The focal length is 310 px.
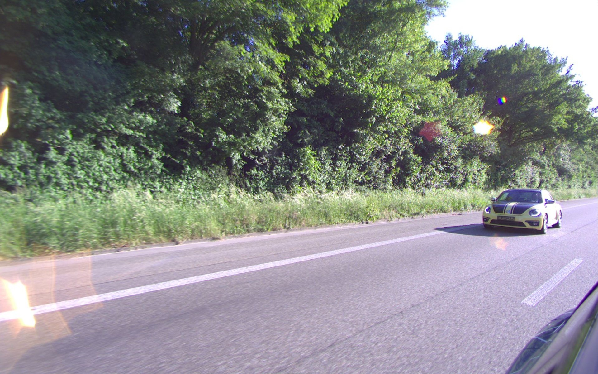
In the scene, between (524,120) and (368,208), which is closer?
(368,208)

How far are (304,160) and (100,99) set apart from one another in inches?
322

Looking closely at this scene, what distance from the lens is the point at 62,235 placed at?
6.44 meters

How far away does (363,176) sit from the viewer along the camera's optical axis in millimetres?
18141

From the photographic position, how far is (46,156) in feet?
29.1

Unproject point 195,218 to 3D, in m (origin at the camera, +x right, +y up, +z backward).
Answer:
(-2.78, -0.94, -8.60)

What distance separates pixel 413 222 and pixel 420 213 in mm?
3245

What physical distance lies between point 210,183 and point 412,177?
14729mm

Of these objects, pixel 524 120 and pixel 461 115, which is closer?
pixel 461 115

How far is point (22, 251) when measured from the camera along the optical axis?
596 centimetres

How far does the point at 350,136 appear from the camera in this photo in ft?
56.9

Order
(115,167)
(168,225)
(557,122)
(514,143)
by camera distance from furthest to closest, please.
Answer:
(514,143) → (557,122) → (115,167) → (168,225)

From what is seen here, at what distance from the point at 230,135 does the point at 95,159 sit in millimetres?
4683

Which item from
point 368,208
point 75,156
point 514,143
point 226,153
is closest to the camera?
point 75,156

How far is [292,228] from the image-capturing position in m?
10.1

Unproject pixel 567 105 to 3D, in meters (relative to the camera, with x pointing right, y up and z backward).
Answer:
(26.86, 7.40, -30.49)

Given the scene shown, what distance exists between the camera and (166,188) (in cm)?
1093

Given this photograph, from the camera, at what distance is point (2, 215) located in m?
7.18

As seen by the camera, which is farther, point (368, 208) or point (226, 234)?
point (368, 208)

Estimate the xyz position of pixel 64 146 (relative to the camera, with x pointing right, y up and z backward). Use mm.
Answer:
(-6868, 1043, -9204)

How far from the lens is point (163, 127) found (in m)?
11.3

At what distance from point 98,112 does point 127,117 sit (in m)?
0.82

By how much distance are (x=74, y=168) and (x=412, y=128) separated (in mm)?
21481
